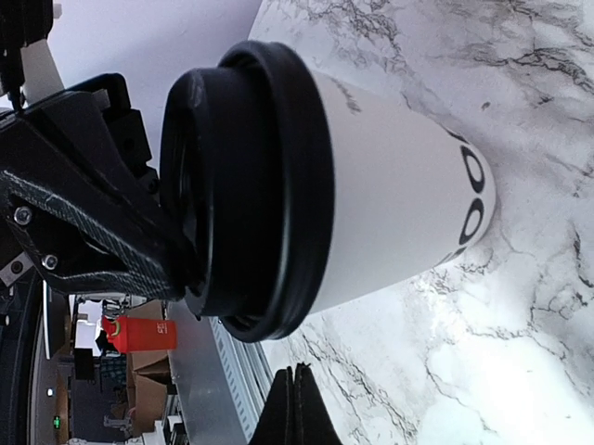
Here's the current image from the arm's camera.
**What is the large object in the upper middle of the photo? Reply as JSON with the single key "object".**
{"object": "paper cup"}

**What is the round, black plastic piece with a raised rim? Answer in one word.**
Lid

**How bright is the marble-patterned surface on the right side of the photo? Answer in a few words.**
Bright and well lit

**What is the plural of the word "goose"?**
The plural of "goose" is "geese".

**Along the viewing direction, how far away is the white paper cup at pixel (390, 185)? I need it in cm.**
7.4

